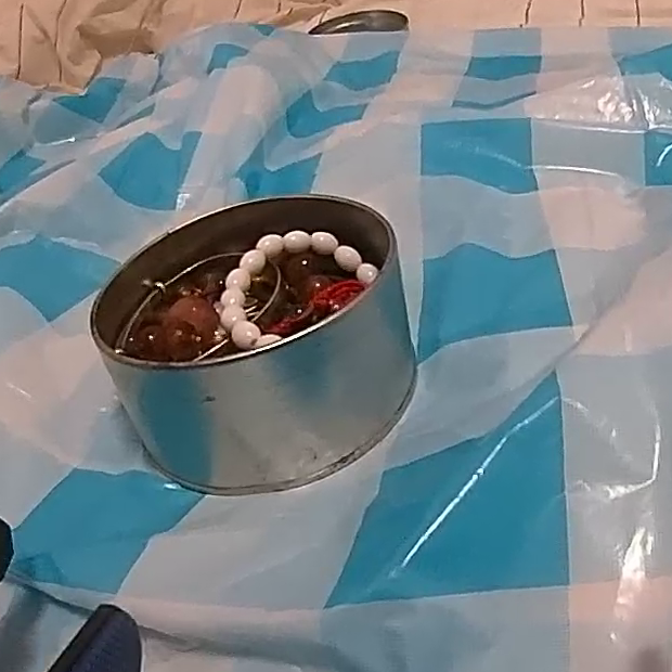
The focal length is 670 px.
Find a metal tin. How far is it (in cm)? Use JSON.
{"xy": [276, 416], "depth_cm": 17.5}
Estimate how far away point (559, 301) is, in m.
0.222
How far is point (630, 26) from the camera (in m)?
0.505
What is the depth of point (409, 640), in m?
0.135
